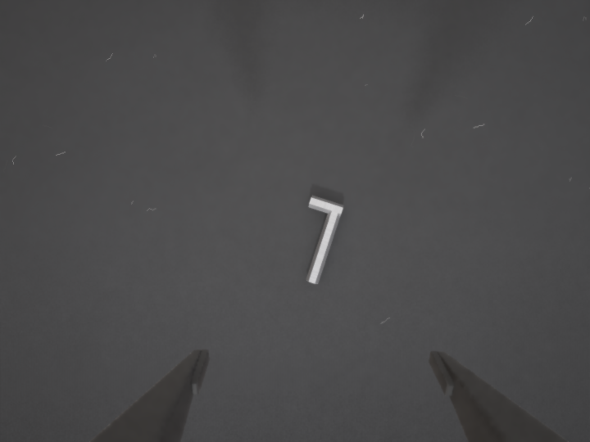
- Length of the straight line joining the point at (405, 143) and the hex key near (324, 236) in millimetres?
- roughly 73 mm
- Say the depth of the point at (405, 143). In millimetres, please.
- roughly 207 mm
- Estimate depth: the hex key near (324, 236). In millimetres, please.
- roughly 201 mm
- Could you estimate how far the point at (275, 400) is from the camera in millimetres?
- roughly 204 mm
